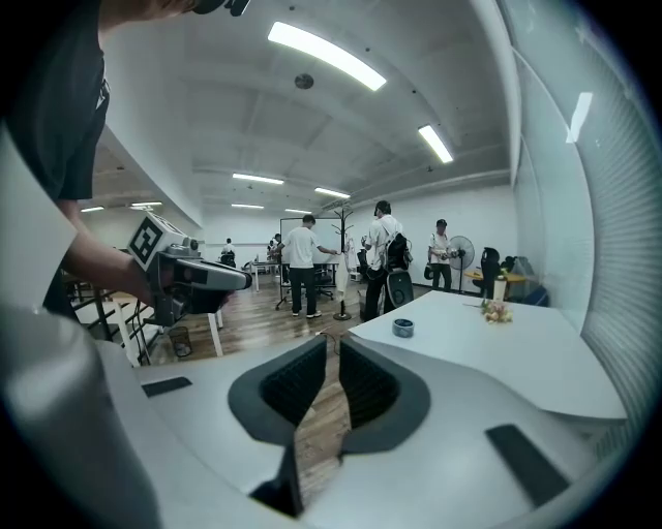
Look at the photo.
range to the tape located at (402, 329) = 55.3 centimetres
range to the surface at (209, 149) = 270.2 centimetres
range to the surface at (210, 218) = 519.6 centimetres
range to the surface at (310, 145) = 327.2 centimetres
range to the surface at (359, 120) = 246.8 centimetres
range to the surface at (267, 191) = 544.1 centimetres
